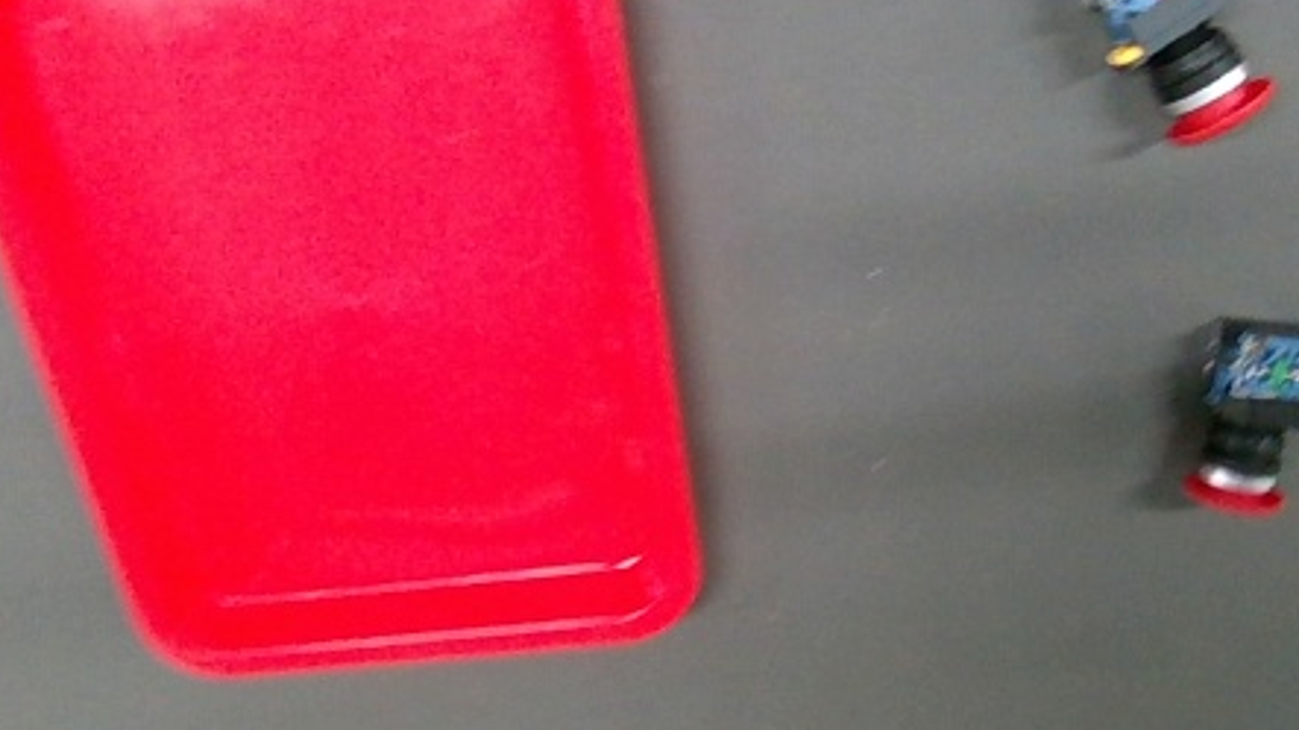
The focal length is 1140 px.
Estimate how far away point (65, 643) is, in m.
0.573
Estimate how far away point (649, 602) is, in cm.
51.4
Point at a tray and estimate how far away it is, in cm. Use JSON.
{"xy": [321, 250], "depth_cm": 48.4}
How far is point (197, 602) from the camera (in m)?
0.546
